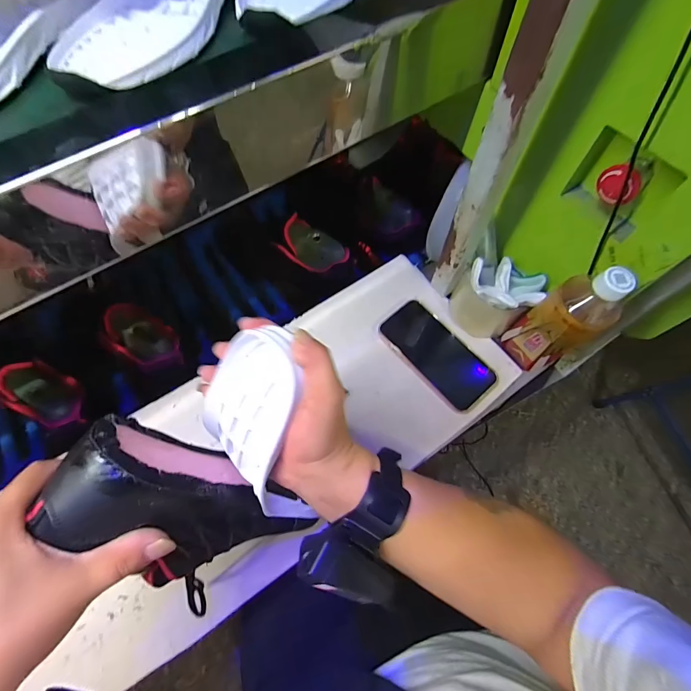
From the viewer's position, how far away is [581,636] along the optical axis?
231mm

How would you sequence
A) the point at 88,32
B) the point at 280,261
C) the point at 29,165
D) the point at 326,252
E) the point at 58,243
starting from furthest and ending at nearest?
the point at 280,261 → the point at 326,252 → the point at 58,243 → the point at 88,32 → the point at 29,165

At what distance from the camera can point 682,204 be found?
292 millimetres

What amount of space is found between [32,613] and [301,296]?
1.703ft

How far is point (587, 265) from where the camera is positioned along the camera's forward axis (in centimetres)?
39.7

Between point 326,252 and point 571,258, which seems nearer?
point 571,258

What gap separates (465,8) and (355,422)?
47.8cm

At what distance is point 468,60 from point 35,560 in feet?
1.871

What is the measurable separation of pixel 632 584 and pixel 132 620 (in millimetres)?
1524

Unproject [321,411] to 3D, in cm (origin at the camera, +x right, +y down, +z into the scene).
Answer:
(-1.7, 4.6, 24.8)

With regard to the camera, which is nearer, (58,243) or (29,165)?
(29,165)

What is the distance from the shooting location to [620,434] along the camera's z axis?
138.9 centimetres

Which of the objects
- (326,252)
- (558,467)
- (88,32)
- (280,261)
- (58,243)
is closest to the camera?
(88,32)

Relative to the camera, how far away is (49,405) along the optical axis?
460mm

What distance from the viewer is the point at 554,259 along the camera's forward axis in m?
0.441

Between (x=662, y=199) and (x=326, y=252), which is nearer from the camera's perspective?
(x=662, y=199)

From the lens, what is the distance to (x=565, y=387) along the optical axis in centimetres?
140.9

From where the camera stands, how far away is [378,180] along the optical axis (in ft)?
1.863

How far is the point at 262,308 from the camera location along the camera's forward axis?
0.619m

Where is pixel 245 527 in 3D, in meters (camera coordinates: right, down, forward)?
(-0.081, 0.147, 0.284)

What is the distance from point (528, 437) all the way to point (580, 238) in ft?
3.579

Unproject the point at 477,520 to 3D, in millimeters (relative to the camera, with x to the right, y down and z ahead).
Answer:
(104, 138, 278)

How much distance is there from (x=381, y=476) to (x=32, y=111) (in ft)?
1.270
